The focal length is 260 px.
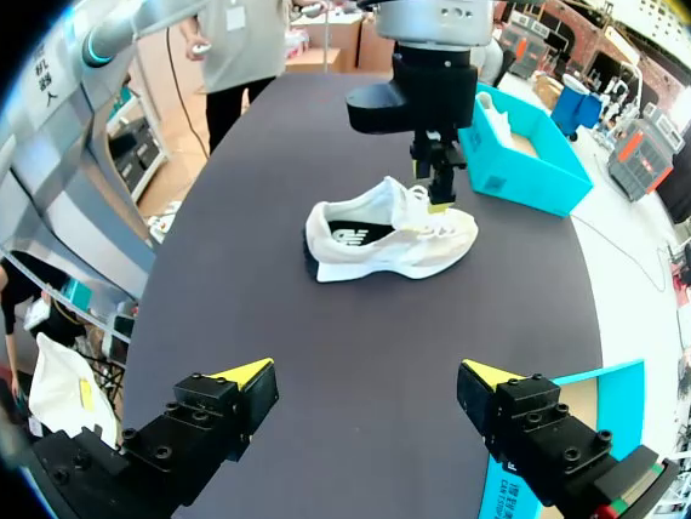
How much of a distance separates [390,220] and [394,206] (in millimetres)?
29

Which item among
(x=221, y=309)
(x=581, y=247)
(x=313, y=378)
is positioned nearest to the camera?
(x=313, y=378)

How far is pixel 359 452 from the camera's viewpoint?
0.280m

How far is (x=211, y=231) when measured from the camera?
449 millimetres

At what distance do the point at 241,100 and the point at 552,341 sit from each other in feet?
4.482

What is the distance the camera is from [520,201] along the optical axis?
491 mm

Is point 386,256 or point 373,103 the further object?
point 386,256

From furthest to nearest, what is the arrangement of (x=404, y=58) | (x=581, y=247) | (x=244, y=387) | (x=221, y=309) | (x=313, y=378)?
(x=581, y=247) → (x=221, y=309) → (x=313, y=378) → (x=404, y=58) → (x=244, y=387)

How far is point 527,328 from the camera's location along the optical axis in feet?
1.180

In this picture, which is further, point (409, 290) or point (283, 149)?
point (283, 149)

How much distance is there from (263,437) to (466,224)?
1.487 feet

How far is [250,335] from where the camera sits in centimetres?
35.9

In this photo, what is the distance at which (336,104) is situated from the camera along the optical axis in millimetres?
667

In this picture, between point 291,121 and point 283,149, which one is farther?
point 291,121

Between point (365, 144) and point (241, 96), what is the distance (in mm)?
767

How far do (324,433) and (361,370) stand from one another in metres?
0.109

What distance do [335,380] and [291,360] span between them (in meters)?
0.069

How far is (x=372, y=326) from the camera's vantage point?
369 millimetres

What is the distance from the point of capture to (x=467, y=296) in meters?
0.390

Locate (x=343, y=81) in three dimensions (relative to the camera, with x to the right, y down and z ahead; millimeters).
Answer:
(-22, -640, 760)

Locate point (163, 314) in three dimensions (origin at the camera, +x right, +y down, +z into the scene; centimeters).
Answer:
(-33.2, 9.3, 36.7)

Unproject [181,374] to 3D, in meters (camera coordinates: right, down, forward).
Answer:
(-0.272, 0.179, 0.322)

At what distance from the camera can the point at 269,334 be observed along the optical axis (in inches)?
14.23
